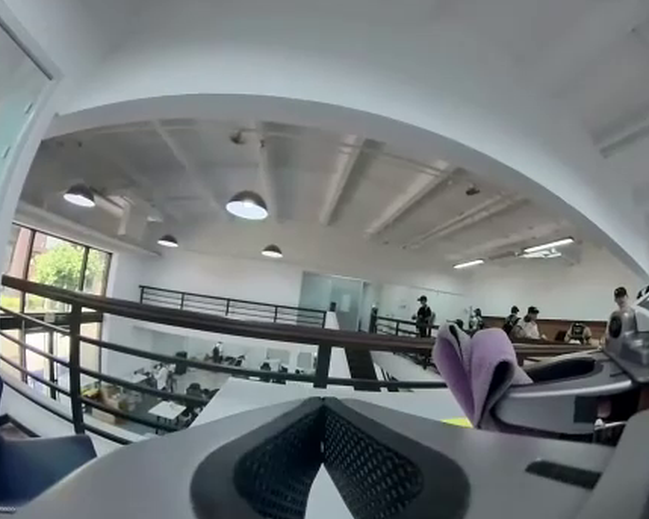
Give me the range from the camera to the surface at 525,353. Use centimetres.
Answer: 111.9
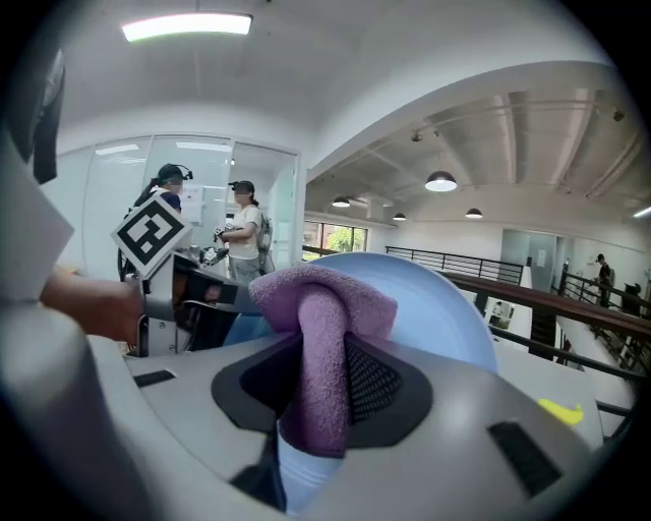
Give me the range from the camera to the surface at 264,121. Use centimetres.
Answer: 174.5
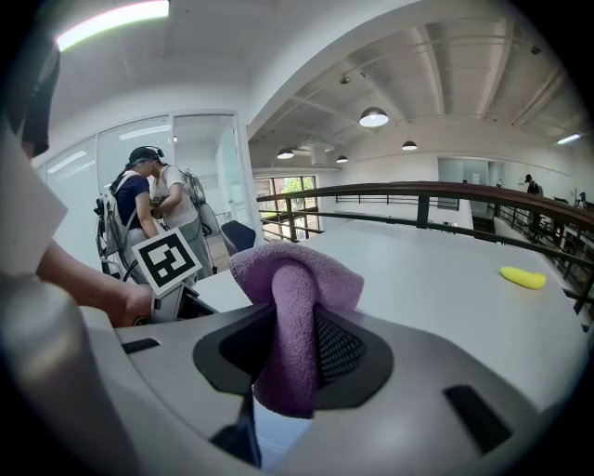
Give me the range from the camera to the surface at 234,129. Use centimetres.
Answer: 181.1
